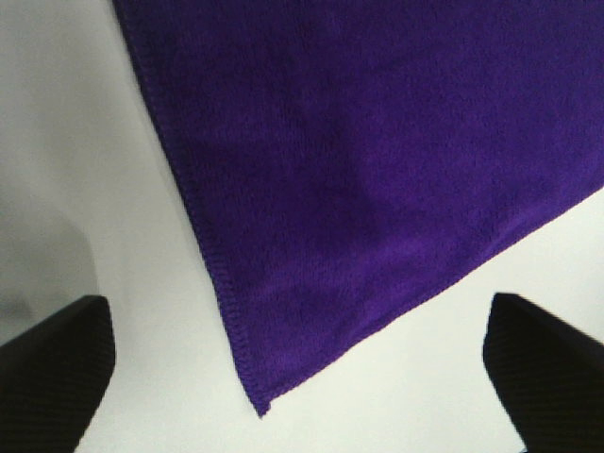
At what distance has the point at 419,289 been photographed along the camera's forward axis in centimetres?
19.9

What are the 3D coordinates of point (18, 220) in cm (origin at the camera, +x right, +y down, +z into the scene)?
(-7.2, 0.4, 12.0)

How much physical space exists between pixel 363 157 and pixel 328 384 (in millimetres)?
90

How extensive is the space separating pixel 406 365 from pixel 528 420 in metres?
0.103

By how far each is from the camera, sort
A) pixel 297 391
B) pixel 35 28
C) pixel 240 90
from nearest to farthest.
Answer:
1. pixel 35 28
2. pixel 240 90
3. pixel 297 391

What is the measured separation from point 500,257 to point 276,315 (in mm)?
125

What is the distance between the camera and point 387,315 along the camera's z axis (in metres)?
0.192

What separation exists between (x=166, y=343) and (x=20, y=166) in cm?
6.6

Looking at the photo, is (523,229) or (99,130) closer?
(99,130)

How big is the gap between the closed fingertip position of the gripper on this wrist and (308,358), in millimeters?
58

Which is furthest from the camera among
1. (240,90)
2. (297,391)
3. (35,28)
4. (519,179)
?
(519,179)

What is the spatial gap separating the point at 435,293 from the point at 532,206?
75 mm

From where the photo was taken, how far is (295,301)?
0.167 metres

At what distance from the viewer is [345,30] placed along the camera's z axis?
159 millimetres

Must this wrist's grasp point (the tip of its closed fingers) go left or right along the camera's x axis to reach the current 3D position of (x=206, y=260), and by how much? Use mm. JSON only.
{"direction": "left", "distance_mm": 30}

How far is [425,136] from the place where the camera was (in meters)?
0.188

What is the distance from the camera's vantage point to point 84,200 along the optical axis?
0.417ft

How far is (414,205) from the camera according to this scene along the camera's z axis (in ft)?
0.629

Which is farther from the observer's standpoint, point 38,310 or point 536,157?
point 536,157

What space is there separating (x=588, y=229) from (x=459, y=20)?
15.6 centimetres

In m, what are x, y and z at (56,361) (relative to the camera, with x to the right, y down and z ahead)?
(-0.049, 0.031, 0.094)

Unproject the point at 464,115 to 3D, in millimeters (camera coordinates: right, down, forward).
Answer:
(70, -38, 199)

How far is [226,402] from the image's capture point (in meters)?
0.161

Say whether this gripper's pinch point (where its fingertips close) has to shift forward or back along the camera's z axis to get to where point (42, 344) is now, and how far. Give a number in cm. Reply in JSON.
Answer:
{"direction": "back", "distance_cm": 3.0}

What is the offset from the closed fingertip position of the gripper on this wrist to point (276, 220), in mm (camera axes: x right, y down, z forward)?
(-8, -27, 37)

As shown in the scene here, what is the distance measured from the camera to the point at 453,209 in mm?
205

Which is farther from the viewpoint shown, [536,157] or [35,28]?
[536,157]
